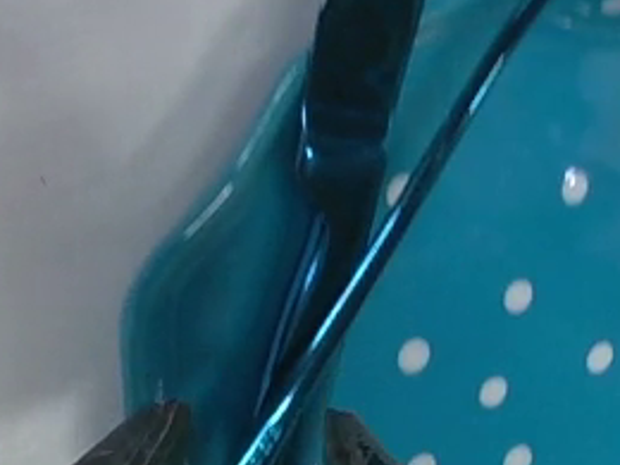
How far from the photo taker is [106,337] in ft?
0.620

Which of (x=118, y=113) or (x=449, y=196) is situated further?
(x=449, y=196)

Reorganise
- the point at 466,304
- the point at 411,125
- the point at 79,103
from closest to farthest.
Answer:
the point at 79,103 → the point at 411,125 → the point at 466,304

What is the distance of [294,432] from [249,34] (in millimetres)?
84

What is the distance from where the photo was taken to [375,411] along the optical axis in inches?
8.51

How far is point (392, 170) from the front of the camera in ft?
0.652

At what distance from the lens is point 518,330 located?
0.227 metres

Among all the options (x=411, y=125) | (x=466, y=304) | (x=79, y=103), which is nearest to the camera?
(x=79, y=103)

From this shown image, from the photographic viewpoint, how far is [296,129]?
0.611 feet

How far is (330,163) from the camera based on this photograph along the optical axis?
18.4cm

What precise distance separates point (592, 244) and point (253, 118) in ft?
0.303

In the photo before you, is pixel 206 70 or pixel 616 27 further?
pixel 616 27

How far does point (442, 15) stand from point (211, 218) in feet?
0.198

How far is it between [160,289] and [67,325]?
21mm

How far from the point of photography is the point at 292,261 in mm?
196

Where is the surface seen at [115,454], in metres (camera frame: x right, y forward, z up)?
(-0.025, 0.116, -0.028)

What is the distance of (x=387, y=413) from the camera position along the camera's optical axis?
21.8 cm

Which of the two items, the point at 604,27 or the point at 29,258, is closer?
the point at 29,258

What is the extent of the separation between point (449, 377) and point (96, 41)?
0.112 metres

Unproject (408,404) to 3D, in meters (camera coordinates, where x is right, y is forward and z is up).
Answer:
(0.023, 0.220, -0.041)

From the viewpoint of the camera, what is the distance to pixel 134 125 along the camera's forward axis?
18.1 centimetres

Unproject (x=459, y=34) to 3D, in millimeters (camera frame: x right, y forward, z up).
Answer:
(29, 193, 39)

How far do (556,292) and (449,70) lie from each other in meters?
0.065
